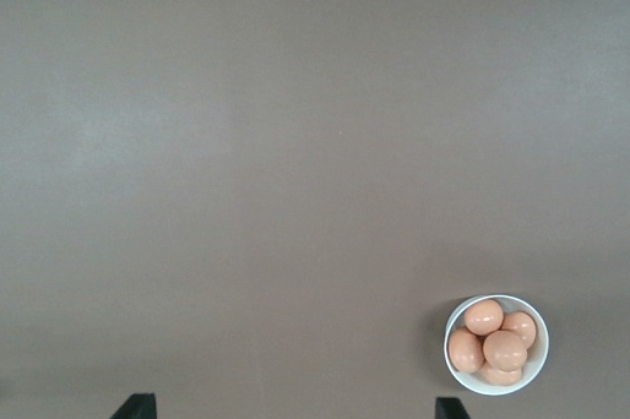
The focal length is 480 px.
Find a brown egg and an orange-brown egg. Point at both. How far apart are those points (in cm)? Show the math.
Brown egg: pixel (484, 315), depth ≈ 52.5 cm
Orange-brown egg: pixel (504, 348), depth ≈ 50.9 cm
Difference across the image ≈ 3.7 cm
Depth difference = 52.5 - 50.9 = 1.6 cm
Straight-line distance = √(difference across the image² + depth difference²) = √(3.7² + 1.6²) = 4.0 cm
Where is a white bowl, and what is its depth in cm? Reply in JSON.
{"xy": [537, 354], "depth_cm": 54.0}
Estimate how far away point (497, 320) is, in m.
0.528
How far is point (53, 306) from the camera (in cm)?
58.3
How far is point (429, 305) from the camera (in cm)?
57.3
